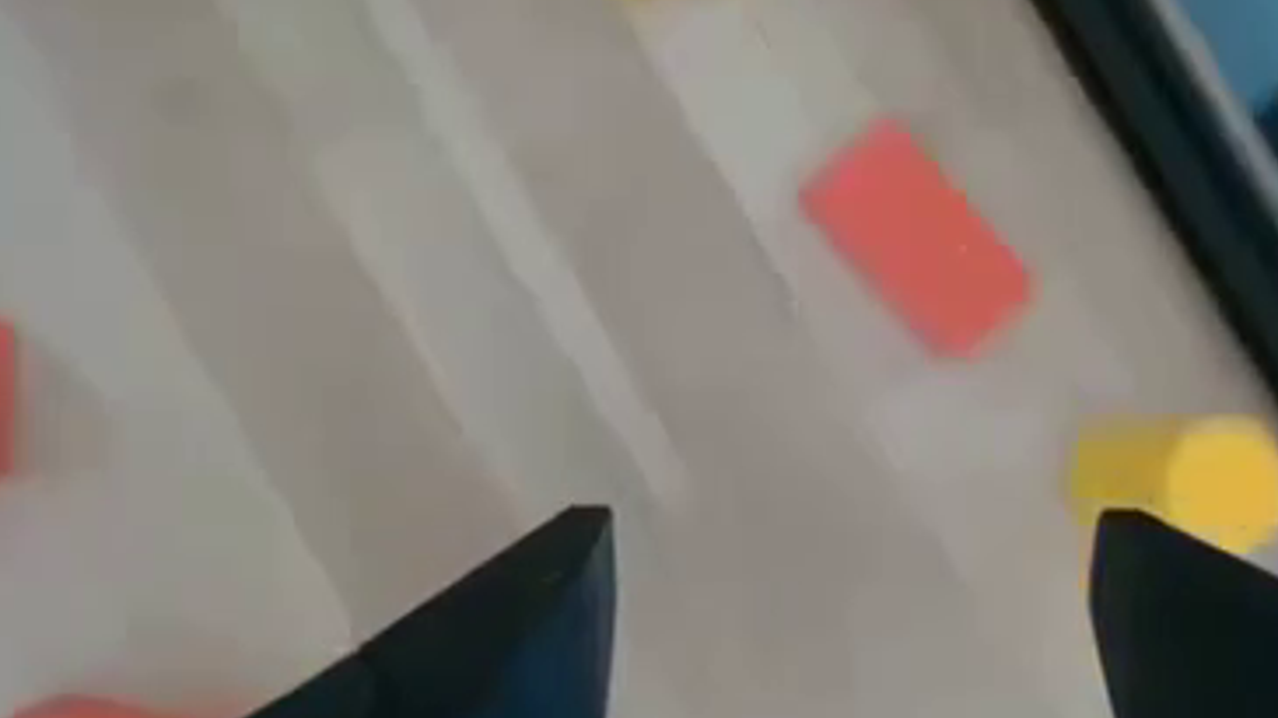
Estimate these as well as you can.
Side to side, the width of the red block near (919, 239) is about 0.033 m.
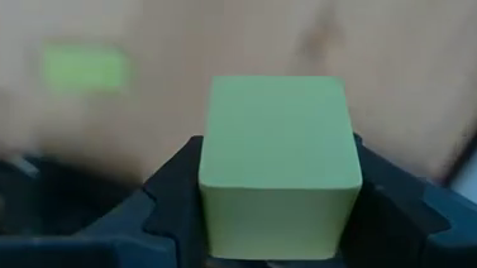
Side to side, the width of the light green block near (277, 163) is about 0.032 m.
